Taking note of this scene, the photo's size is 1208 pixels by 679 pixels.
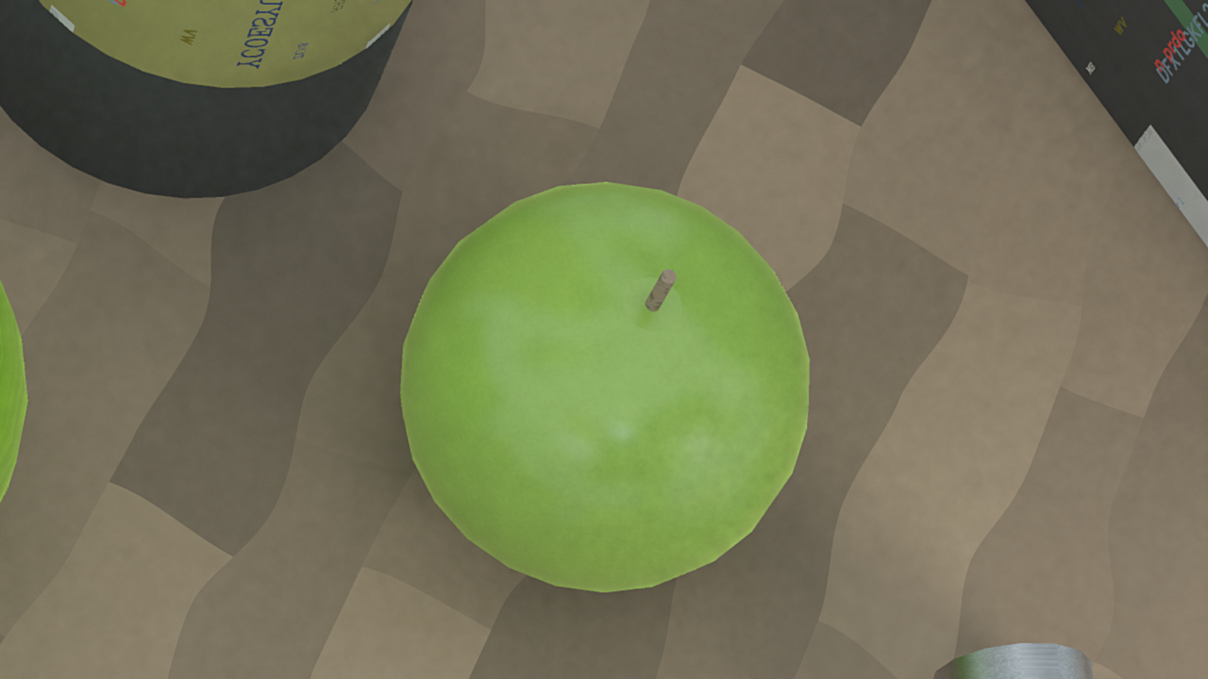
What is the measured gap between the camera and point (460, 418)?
733mm

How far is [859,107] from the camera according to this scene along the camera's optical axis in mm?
829

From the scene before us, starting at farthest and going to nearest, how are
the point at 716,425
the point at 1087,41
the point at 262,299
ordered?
the point at 1087,41, the point at 262,299, the point at 716,425

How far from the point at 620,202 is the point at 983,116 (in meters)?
0.115

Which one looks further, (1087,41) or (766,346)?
(1087,41)

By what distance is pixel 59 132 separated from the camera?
77.8 cm

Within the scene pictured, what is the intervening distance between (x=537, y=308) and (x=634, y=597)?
0.228 feet

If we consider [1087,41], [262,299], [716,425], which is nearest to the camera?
[716,425]

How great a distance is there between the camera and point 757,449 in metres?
0.736

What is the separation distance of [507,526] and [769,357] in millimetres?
50

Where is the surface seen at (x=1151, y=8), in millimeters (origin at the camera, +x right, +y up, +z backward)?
(97, 59, -815)

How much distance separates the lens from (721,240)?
74.4cm

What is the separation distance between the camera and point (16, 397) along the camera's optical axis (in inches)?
27.84

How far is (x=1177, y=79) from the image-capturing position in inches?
32.21

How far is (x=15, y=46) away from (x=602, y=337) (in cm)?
11.7

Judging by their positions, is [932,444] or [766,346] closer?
[766,346]

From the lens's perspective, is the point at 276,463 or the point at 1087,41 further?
the point at 1087,41

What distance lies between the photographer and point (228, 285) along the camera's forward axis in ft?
2.569

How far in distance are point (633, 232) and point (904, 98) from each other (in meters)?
0.111

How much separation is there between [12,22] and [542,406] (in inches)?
4.55

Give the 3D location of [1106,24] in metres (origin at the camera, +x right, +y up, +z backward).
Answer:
(0.090, 0.057, -0.829)

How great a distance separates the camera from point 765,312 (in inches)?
29.15

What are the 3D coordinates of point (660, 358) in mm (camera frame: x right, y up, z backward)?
(9, -3, -727)
